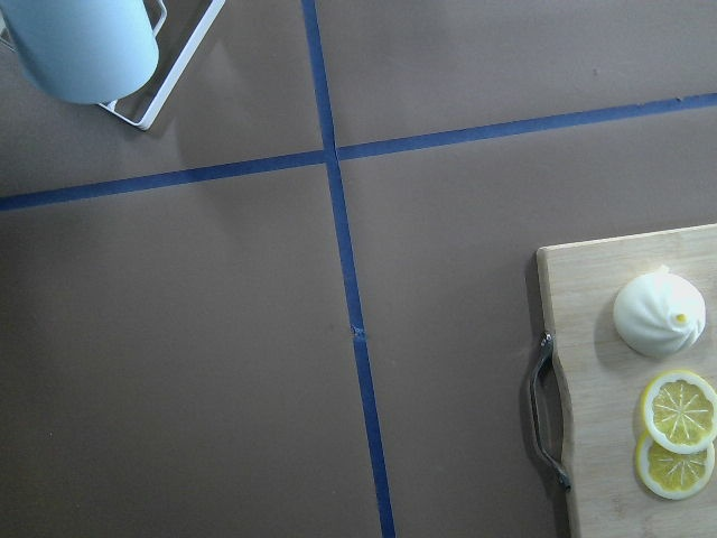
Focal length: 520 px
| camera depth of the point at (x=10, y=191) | 377mm |
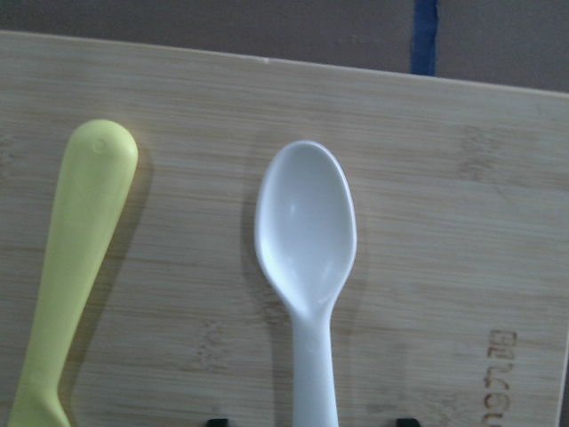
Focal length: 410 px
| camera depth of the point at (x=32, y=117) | 138mm |
